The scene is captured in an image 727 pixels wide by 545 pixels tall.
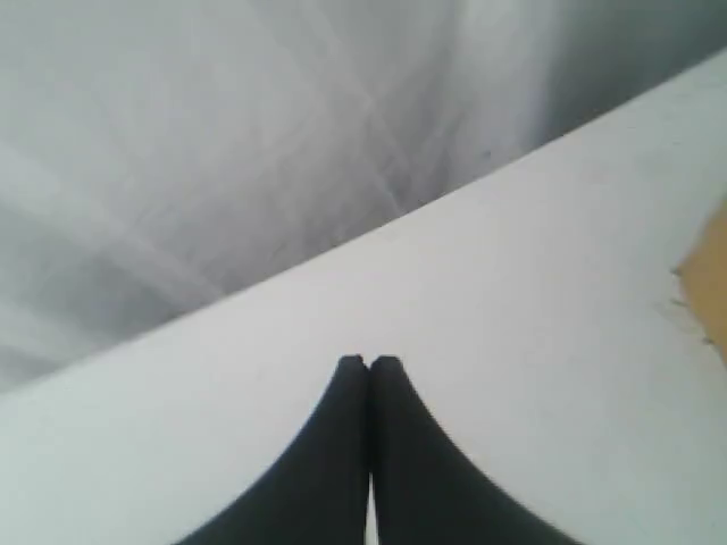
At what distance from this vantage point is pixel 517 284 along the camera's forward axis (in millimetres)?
528

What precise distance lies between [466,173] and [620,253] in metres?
0.283

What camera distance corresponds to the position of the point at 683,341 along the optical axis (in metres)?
0.454

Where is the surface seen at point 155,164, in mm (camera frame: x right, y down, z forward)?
(-221, -89, 599)

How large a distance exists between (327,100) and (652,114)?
1.116 ft

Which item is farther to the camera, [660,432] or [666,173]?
[666,173]

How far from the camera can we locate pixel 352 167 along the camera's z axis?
69.2 centimetres

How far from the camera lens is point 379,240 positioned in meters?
0.612

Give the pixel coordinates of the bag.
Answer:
[711,284]

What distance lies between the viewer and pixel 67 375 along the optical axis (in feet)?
2.134

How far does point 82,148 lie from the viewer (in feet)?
1.820

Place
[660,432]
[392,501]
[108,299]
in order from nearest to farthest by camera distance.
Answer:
1. [392,501]
2. [660,432]
3. [108,299]

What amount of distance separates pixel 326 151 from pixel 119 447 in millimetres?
385

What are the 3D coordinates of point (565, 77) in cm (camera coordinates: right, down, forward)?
(23.7, -19.9, 65.9)

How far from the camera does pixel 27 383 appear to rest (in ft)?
2.649

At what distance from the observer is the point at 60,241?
0.643m

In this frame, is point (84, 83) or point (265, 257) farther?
point (265, 257)

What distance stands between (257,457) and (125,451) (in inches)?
5.85
